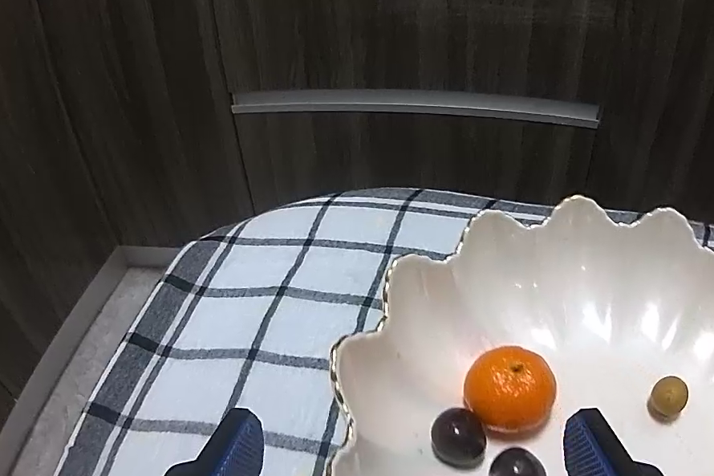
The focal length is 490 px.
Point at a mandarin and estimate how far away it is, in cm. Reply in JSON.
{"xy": [509, 388], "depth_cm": 22.8}
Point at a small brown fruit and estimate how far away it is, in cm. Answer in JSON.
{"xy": [668, 396], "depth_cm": 24.1}
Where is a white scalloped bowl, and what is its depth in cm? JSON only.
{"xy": [620, 303], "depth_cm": 28.9}
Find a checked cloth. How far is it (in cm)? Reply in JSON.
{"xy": [259, 319], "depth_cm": 30.8}
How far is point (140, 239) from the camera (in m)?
0.97
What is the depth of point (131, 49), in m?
0.66
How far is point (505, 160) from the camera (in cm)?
75.6
